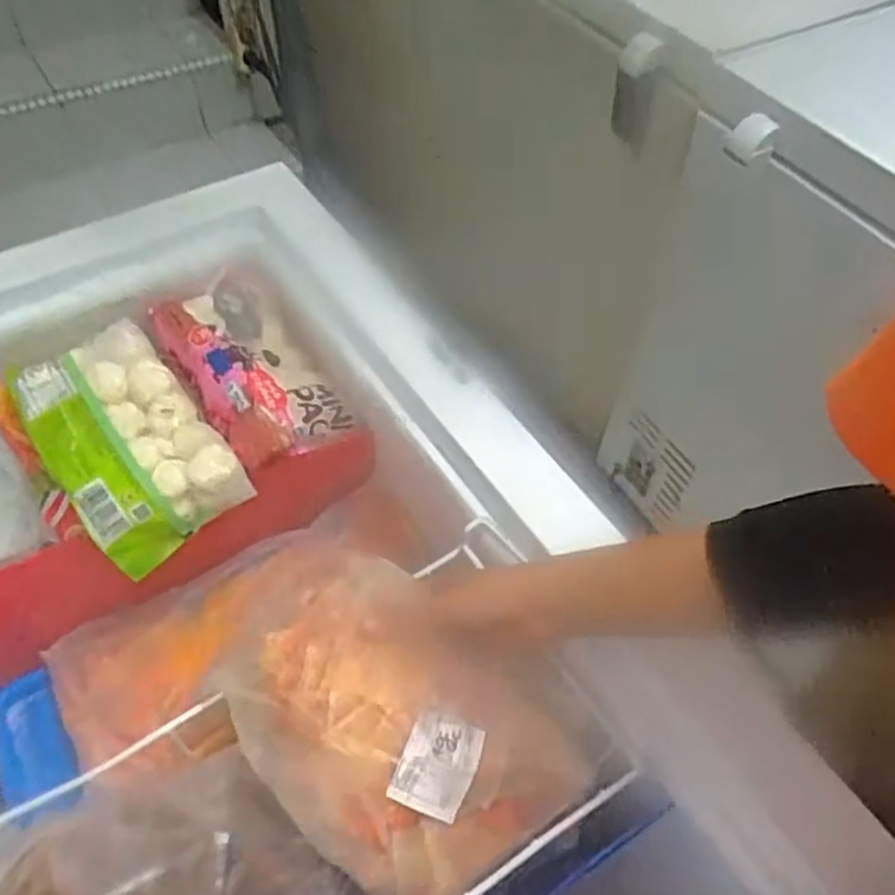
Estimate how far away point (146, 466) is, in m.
0.637
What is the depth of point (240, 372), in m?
0.706
